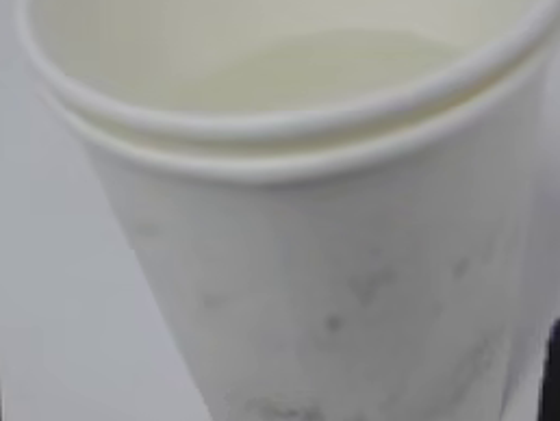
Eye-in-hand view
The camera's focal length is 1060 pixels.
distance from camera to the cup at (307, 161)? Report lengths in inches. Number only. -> 4.6
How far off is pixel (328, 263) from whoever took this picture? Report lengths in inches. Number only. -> 5.1
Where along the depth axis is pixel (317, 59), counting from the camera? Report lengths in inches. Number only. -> 7.3
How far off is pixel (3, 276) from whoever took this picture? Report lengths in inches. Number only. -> 9.1
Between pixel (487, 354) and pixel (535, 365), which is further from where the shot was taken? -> pixel (535, 365)
